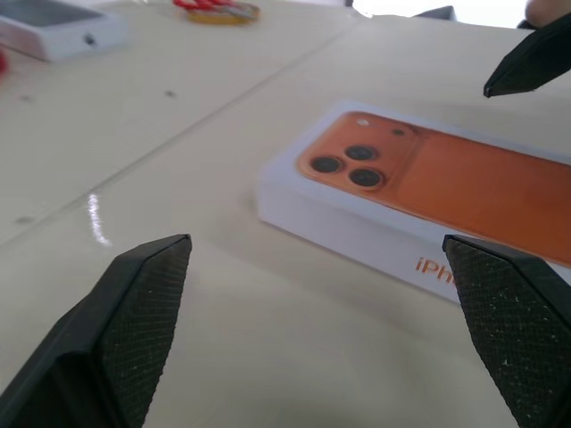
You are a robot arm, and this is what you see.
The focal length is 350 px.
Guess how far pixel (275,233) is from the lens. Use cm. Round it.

Roughly 18 centimetres.

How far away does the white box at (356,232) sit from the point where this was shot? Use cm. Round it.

Roughly 15 centimetres.

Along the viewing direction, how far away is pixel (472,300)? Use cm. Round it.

Roughly 9 centimetres.

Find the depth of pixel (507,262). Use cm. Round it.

Roughly 7 centimetres.

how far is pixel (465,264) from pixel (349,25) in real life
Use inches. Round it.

Roughly 20 inches.

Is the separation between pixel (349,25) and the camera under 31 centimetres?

No.

